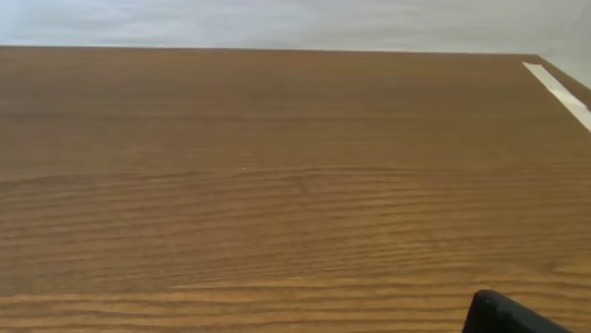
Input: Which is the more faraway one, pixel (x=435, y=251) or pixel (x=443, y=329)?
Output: pixel (x=435, y=251)
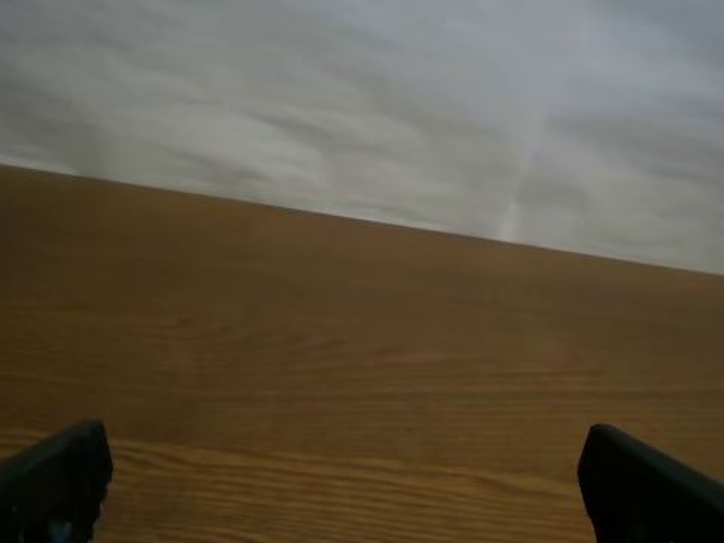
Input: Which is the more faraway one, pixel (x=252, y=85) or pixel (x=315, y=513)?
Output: pixel (x=252, y=85)
